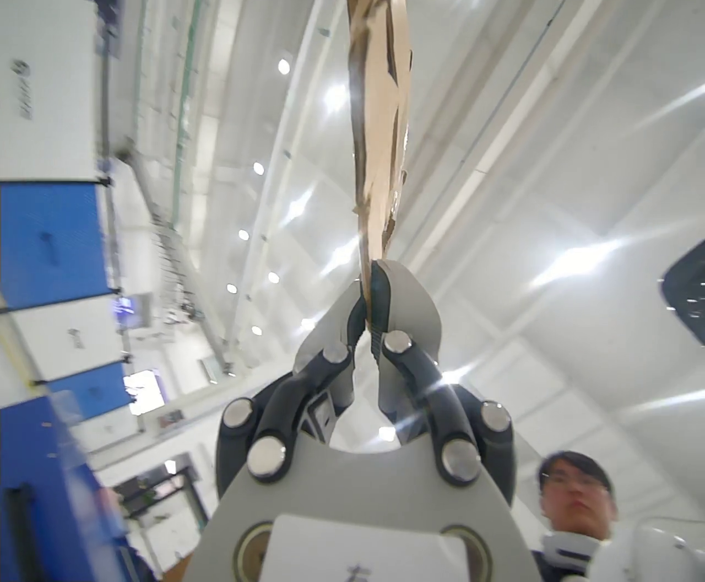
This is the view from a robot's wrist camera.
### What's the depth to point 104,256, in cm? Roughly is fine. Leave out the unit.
272

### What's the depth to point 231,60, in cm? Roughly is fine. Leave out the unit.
458

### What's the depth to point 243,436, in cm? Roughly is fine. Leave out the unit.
6

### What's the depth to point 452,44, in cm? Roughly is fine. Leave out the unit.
403

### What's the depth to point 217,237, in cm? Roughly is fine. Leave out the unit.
602

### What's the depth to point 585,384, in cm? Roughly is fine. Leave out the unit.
375

